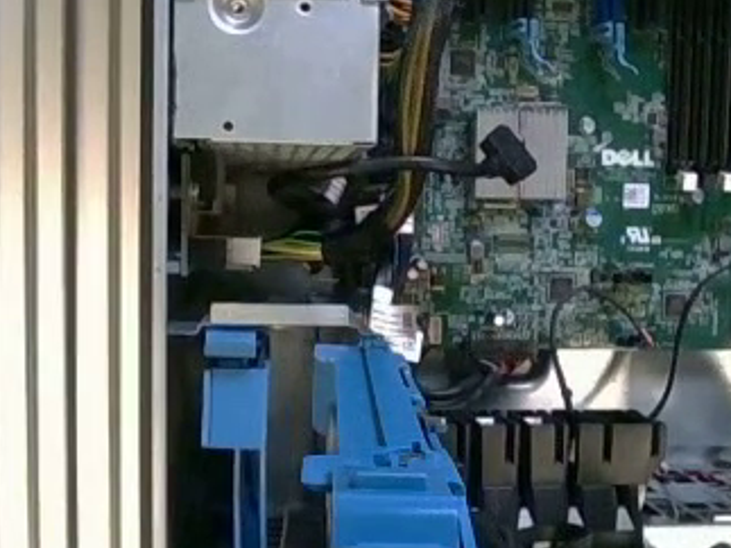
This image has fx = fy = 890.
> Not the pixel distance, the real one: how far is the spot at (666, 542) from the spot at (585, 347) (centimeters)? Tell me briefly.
roughly 10.8 centimeters
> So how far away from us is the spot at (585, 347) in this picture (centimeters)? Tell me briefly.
Roughly 44.6 centimeters.
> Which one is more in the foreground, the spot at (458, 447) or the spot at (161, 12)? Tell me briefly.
The spot at (161, 12), it seems.
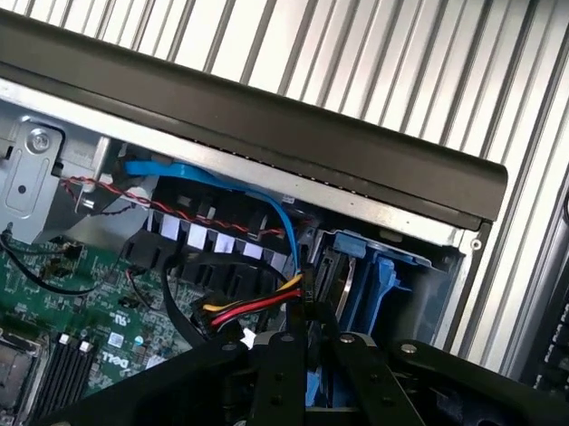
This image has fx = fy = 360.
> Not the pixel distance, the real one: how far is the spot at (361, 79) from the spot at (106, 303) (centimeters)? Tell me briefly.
roughly 33.0 centimeters
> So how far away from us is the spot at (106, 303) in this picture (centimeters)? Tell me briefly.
Roughly 33.6 centimeters.
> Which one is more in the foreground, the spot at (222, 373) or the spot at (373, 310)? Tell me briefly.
The spot at (222, 373), it seems.
